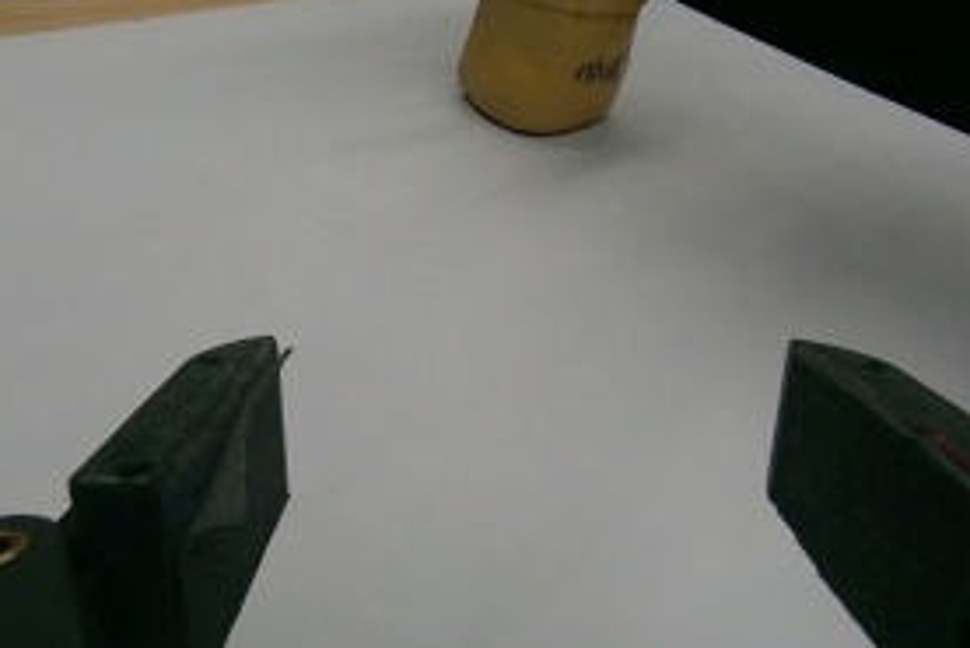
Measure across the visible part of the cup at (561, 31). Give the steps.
Actual size ≈ 7.5 cm
Endpoints: (477, 4), (627, 52)
Size in the image = √((627 − 477)² + (52 − 4)²) = 157 px
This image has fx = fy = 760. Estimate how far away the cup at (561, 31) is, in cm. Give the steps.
Depth = focal length × actual size / size in the image = 760 × 7.5 / 157 = 36.3 cm
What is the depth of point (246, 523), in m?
0.084
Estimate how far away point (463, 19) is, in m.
0.482
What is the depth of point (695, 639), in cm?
19.1
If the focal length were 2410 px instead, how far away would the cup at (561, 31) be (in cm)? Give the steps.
Depth = focal length × actual size / size in the image = 2410 × 7.5 / 157 = 115.1 cm
